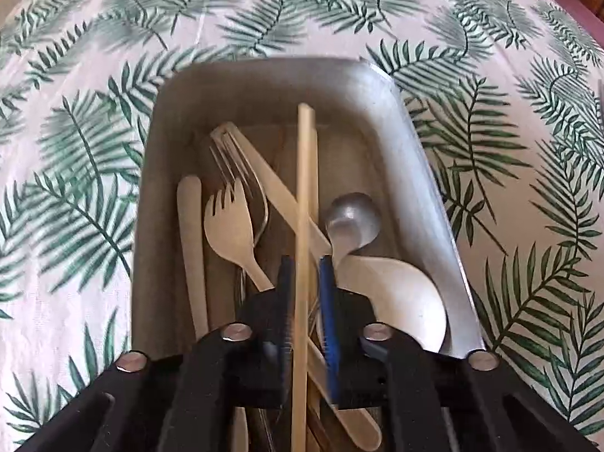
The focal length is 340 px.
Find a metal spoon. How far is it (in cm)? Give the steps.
Pixel: (351, 220)
Opposite edges: (331, 202), (363, 246)
Apparent span = √((363 − 331)² + (246 − 202)²) = 54 px
Real span ≈ 3.0 cm
Depth = focal length × real span ÷ apparent span = 340 × 3.0 ÷ 54 = 18.9 cm
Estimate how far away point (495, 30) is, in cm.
34.1
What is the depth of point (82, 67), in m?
0.24
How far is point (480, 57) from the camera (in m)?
0.30
